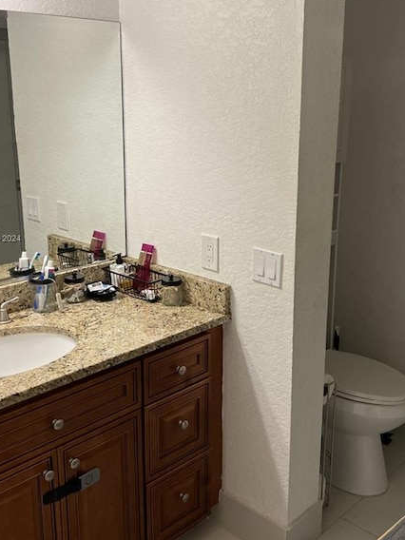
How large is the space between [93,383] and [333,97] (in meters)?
1.13

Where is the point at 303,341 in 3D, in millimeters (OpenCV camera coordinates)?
(331, 234, 2003)

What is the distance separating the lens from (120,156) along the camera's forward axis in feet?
7.65

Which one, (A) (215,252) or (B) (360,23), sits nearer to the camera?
(A) (215,252)

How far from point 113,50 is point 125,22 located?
0.11 m

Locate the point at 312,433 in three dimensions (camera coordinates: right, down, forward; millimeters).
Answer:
(387, 572, 2172)

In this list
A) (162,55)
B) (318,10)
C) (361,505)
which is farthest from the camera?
(361,505)

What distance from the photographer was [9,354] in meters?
1.93

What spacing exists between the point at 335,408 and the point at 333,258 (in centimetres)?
73

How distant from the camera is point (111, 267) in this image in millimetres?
2387

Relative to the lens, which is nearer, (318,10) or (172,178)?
(318,10)

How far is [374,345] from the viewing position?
9.94ft

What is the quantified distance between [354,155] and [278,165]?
116cm

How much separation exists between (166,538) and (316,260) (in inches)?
42.6

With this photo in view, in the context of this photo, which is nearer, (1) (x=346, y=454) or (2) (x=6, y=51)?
(2) (x=6, y=51)

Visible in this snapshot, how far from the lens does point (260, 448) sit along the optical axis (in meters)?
2.16

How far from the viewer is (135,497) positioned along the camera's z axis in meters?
1.97

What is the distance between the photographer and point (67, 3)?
2.06m

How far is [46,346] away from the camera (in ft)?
6.44

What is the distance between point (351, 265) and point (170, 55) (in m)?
1.46

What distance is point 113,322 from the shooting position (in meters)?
2.02

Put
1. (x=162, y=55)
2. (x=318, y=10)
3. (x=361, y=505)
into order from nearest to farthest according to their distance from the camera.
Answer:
(x=318, y=10)
(x=162, y=55)
(x=361, y=505)

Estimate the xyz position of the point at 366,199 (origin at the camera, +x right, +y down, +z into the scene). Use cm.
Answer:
(78, -34, 289)
